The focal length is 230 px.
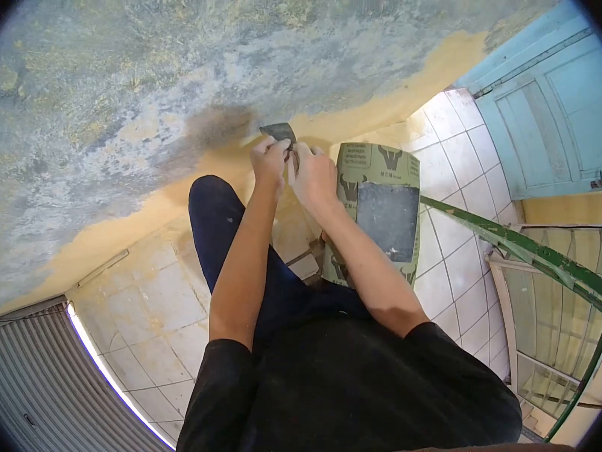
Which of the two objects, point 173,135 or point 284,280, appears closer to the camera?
point 173,135

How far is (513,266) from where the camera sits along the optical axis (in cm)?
94.2

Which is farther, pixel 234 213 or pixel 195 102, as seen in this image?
pixel 234 213

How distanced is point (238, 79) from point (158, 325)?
1173 millimetres

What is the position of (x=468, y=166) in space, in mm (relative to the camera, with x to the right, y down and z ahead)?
(1052, -373, 1137)

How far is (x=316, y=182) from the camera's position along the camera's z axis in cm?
38.0

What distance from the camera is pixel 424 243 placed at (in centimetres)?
109.8

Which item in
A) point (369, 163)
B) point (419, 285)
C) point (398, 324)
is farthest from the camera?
point (419, 285)

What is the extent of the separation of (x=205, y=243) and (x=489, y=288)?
1.71m

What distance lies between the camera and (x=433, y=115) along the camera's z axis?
3.642 ft

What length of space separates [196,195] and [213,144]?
0.14 meters

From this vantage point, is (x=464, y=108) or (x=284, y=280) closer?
(x=284, y=280)

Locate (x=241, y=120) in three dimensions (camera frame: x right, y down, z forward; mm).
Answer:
(-122, -216, 431)

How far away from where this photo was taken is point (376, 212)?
399 mm

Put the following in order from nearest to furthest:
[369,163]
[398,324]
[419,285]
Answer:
1. [398,324]
2. [369,163]
3. [419,285]

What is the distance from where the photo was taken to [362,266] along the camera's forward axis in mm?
376

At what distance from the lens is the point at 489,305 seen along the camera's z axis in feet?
3.81

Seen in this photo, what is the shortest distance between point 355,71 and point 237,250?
1.409 feet

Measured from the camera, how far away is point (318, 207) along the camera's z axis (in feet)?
1.25

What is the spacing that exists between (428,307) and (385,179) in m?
1.10

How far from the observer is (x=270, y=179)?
1.320ft

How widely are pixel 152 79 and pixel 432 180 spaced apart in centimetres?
127.0

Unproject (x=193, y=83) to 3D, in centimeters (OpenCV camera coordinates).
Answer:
(-14.6, -19.5, 24.9)
